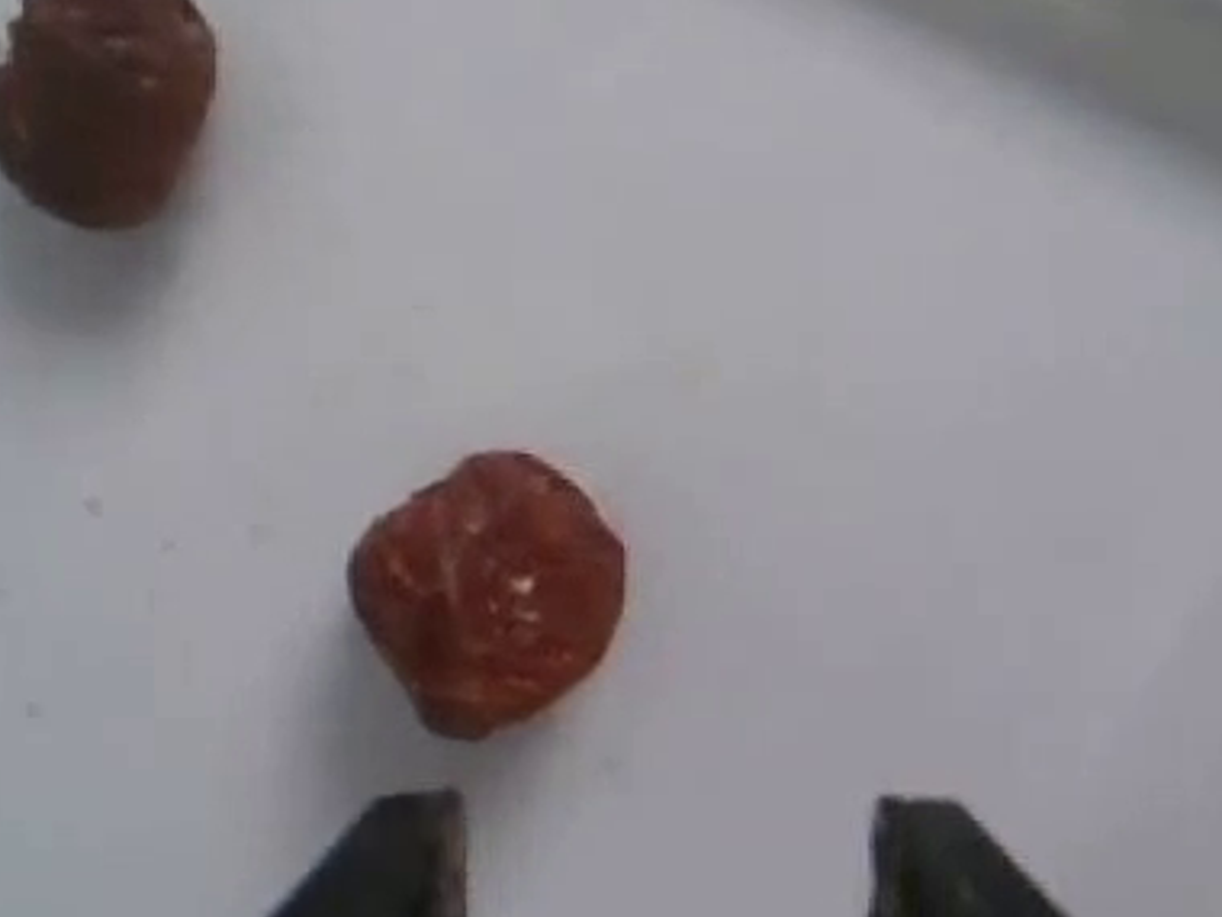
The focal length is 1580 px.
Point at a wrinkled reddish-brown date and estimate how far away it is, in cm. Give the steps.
Location: (487, 587)
Opposite edges: (390, 661), (602, 520)
Size in pixels = sqrt((602 - 390)**2 + (661 - 520)**2) = 255 px
Real size ~ 2.4 cm
Distance from the camera = focal length * real size / size in pixels = 1580 * 2.4 / 255 = 14.9 cm
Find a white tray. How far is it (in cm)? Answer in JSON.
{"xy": [1049, 313], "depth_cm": 16.1}
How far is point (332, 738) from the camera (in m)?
0.174
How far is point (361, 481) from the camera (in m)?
0.169
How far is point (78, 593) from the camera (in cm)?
17.3
